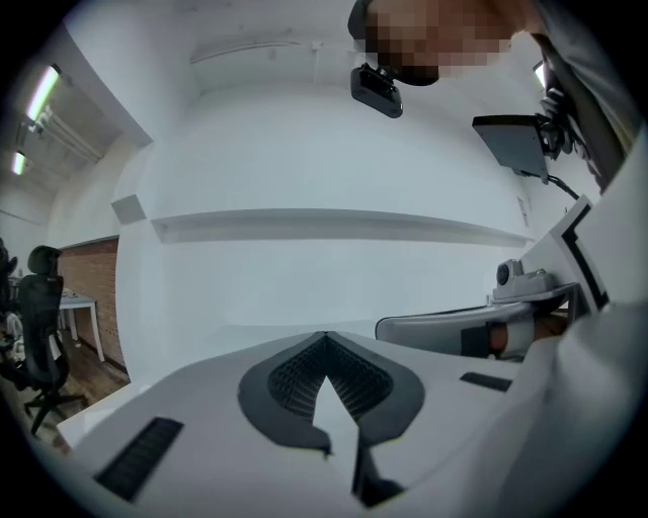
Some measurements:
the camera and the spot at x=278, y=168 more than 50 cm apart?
Yep.
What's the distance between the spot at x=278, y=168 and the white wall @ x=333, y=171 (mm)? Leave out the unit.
373
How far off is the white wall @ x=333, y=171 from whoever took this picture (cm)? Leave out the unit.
96.8
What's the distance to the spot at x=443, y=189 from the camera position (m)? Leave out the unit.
1.102
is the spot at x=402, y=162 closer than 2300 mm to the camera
Yep.
